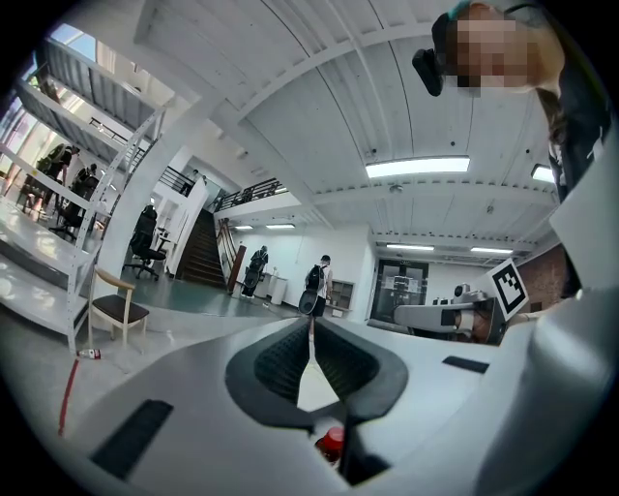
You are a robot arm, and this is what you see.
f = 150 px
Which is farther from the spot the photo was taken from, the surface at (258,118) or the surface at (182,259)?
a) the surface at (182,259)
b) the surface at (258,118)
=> a
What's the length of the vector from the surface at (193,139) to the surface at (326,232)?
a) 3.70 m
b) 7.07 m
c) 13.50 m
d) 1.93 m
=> b
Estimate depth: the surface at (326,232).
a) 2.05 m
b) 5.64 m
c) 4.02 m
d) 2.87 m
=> c
